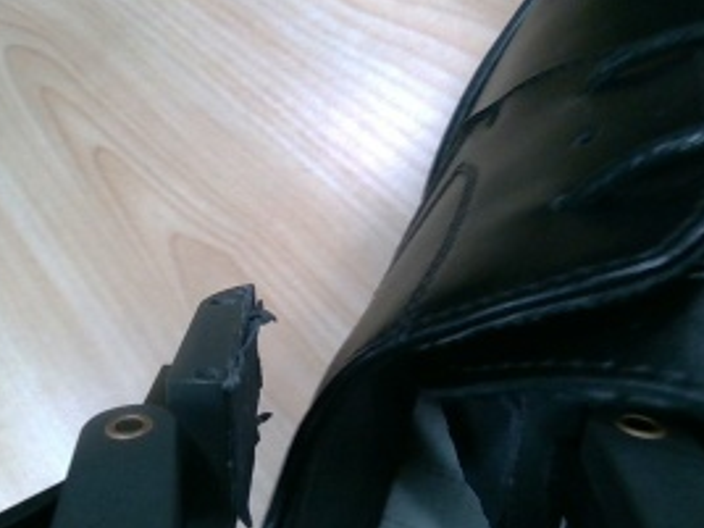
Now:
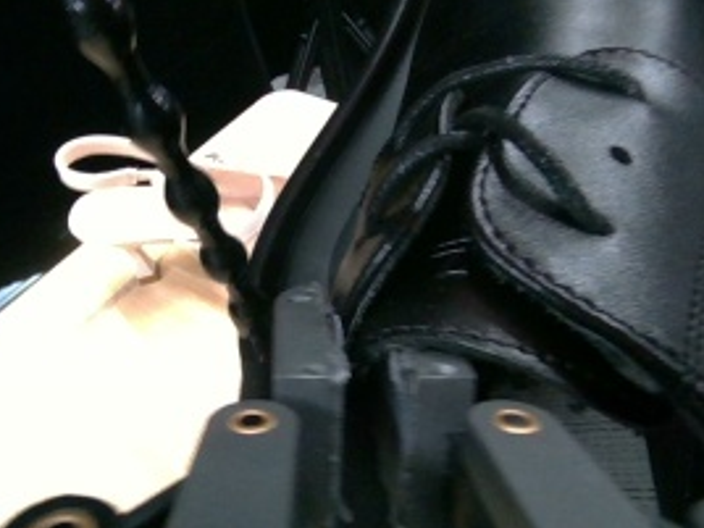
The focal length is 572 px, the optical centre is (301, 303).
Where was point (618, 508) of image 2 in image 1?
on the gripper
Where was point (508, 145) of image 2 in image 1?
moved
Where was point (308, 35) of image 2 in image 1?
out of view
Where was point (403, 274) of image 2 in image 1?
moved
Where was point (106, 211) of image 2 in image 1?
out of view
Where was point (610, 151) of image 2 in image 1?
out of view
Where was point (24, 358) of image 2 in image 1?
out of view
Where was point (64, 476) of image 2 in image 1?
out of view
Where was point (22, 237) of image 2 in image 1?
out of view
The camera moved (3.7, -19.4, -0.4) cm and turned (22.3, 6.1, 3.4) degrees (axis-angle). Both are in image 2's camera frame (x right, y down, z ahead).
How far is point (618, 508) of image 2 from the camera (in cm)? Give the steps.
Match in image 1: it moves with the camera, so can't triangulate
Depth ~ 5.8 cm
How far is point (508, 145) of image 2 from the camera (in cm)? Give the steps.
Match in image 1: it moved, so can't triangulate
Depth ~ 9.5 cm
